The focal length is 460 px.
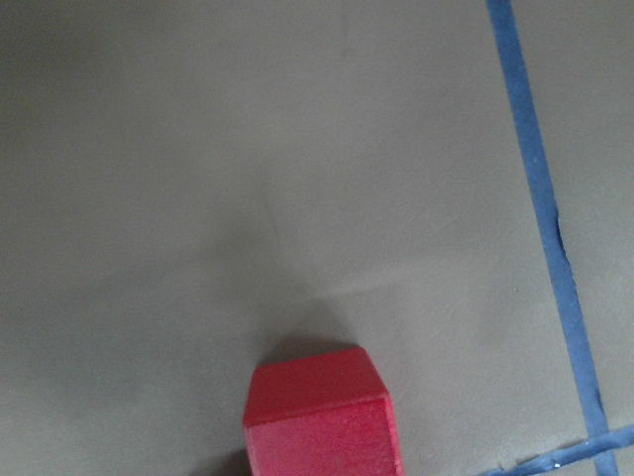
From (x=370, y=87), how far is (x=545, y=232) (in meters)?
0.099

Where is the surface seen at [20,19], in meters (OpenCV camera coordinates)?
(-0.118, -0.088, 0.181)

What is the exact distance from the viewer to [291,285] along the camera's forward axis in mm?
198

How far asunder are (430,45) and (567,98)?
64 millimetres

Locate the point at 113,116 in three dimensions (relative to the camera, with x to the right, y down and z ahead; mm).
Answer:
(-83, -51, 187)

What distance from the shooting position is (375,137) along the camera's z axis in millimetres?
195

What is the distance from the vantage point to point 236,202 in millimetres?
194

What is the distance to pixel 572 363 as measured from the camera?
210 mm

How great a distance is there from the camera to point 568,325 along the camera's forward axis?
0.682 feet

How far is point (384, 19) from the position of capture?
191 millimetres

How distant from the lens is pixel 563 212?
20.3cm

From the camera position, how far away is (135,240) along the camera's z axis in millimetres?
192

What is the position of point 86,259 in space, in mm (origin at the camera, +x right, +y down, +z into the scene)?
(-96, 8, 191)

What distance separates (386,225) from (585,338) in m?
0.106

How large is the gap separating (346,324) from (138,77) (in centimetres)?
13.4

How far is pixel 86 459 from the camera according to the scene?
19.9 centimetres

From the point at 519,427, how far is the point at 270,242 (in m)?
0.142

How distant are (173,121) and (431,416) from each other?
170mm
